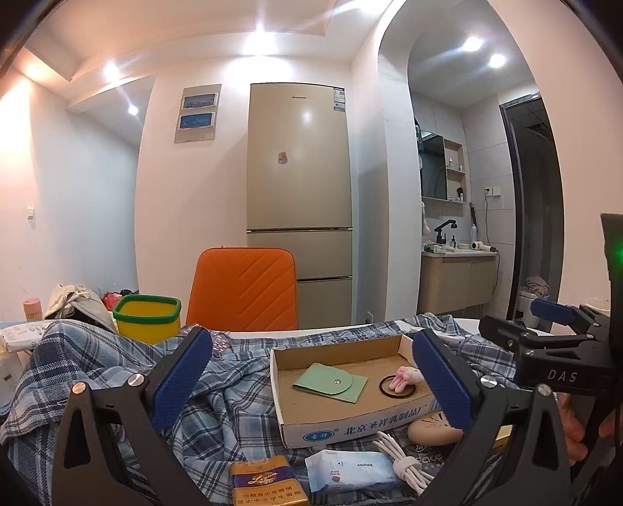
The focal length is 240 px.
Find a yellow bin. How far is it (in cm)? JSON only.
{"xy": [148, 318], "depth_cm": 33.7}
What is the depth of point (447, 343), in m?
0.374
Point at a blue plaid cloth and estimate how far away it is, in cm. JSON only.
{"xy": [226, 424], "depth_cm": 20.7}
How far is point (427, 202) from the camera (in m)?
1.813
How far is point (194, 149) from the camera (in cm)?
144.9
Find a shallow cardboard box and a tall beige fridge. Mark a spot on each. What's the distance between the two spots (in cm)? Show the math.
Shallow cardboard box: pixel (355, 357), depth ≈ 39.1 cm
Tall beige fridge: pixel (297, 162), depth ≈ 110.3 cm
Gap in the image plane ≈ 66.3 cm
Depth gap = 110.3 - 39.1 = 71.2 cm
Total distance = sqrt(gap in the image plane^2 + depth gap^2) = sqrt(66.3^2 + 71.2^2) = 97.3 cm
